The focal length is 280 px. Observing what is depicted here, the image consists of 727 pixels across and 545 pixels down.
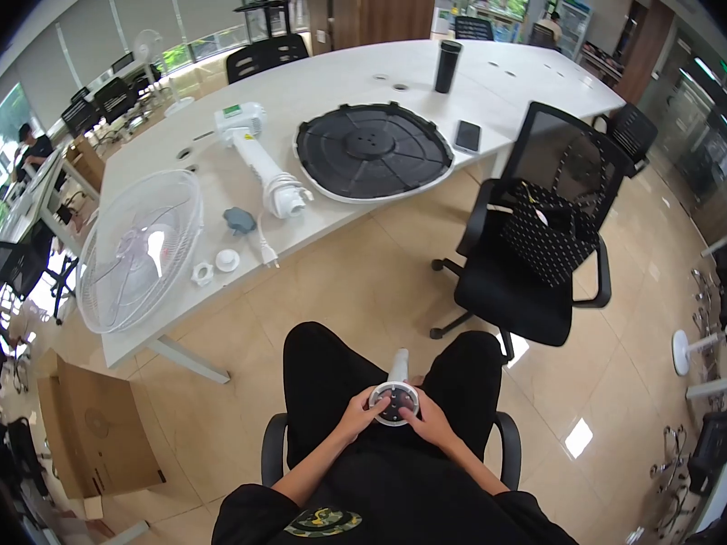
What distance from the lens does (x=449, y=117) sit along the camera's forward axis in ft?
2.638

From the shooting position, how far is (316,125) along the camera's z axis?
2.368ft

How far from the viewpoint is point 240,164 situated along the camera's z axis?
2.250 feet

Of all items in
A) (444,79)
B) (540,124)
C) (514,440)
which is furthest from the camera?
(444,79)

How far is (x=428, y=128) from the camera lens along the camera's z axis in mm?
711

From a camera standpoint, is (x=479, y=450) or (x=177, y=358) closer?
(x=479, y=450)

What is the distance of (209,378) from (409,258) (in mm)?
1177

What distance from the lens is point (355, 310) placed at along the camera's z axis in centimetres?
131.8

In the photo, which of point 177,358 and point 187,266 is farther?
point 177,358

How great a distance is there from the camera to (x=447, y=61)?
77.8 centimetres

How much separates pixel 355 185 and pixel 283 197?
0.544 feet

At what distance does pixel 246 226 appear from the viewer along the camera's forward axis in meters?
0.541

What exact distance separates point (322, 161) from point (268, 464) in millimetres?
721

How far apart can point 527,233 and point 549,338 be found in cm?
37.9

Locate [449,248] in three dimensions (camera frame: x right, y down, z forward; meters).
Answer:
(0.461, -0.129, 1.439)

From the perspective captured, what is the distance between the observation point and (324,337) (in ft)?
2.072

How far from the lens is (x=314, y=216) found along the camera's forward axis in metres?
0.598

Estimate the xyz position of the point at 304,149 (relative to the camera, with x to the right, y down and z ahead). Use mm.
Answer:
(-157, -327, 680)

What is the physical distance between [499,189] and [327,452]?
3.279ft

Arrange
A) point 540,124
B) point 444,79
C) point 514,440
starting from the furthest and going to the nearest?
point 444,79, point 540,124, point 514,440

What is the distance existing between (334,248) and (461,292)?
2.307ft

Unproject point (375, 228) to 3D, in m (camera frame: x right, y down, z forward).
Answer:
(0.062, -0.228, 1.444)
